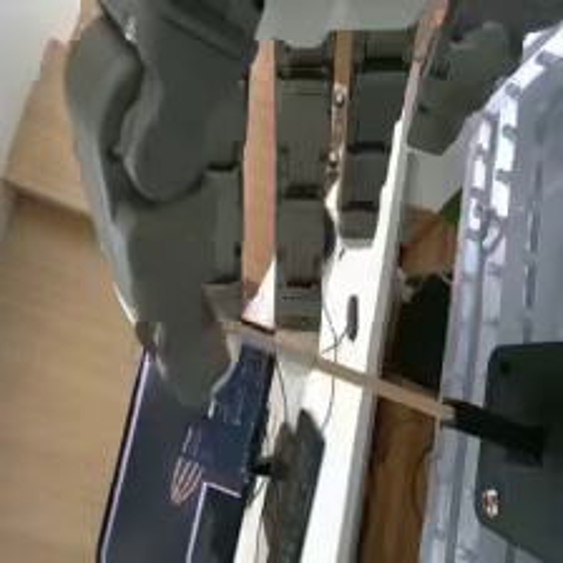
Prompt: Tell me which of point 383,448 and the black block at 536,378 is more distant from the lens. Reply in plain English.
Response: Point 383,448, by depth.

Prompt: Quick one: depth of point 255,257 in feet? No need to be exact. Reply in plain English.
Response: Point 255,257 sits about 8 ft away.

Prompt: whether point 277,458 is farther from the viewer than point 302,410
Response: yes

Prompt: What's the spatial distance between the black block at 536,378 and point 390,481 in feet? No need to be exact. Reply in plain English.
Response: Roughly 6 ft.

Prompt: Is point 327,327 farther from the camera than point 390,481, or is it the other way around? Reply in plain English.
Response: Point 390,481 is the farther one.

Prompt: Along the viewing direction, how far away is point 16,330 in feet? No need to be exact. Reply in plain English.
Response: The camera is 8 ft from point 16,330.

